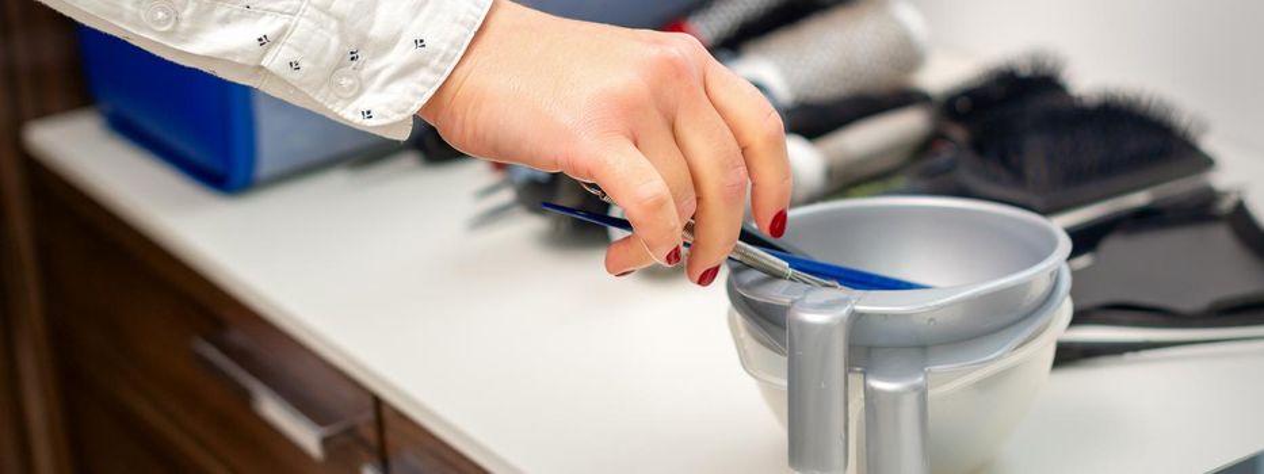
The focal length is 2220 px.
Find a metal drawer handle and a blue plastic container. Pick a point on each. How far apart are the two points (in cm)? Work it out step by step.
Metal drawer handle: pixel (275, 404), depth: about 113.0 cm
Blue plastic container: pixel (210, 119), depth: about 121.5 cm
Difference across the image: about 15.7 cm
Depth difference = 121.5 - 113.0 = 8.5 cm
Total distance = sqrt(difference across the image^2 + depth difference^2) = sqrt(15.7^2 + 8.5^2) = 17.9 cm
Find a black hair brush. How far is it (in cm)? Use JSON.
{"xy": [1068, 146], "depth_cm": 115.1}
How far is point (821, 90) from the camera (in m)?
1.23
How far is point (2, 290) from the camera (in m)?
1.46
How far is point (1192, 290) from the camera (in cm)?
104.8
